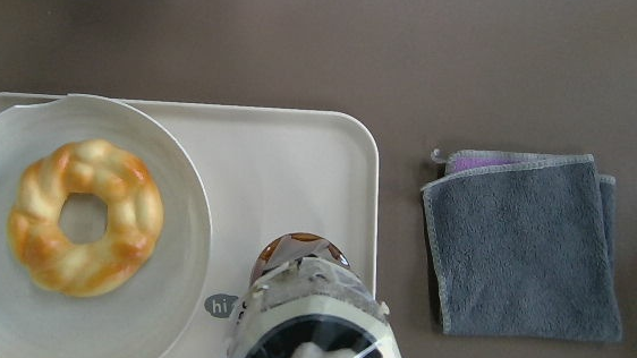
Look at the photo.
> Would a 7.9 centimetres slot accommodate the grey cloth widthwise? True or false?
False
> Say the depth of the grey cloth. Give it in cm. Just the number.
37.0
